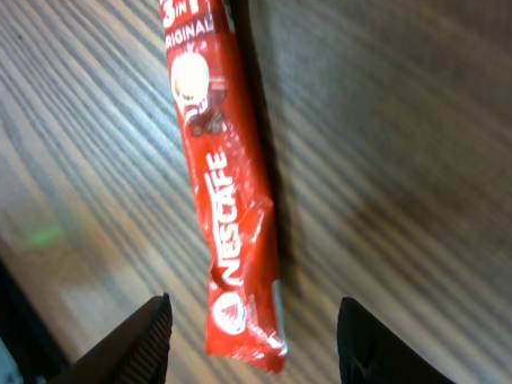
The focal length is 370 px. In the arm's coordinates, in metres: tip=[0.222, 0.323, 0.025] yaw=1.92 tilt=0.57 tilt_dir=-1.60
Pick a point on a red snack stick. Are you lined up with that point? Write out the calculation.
Red snack stick: at (223, 151)
Going straight down, the gripper lands at: (310, 259)
Error right in the image ≈ -0.028 m
Error up in the image ≈ 0.036 m
Image right, in the arm's axes = (cos(yaw), sin(yaw)) = (cos(1.92), sin(1.92)) = (-0.342, 0.940)
Image up, in the arm's axes = (-sin(yaw), cos(yaw)) = (-0.940, -0.342)
Move = error right · image right + error up · image up = -0.028 · (-0.342, 0.940) + 0.036 · (-0.940, -0.342) = (-0.024, -0.039) m
Goal = tip + move = (0.222, 0.323) + (-0.024, -0.039) = (0.198, 0.284) m
Length of the move = √((-0.024)² + (-0.039)²) = 0.046 m
Lined up (within 0.02 m)? 0.046 ≥ 0.02, so no
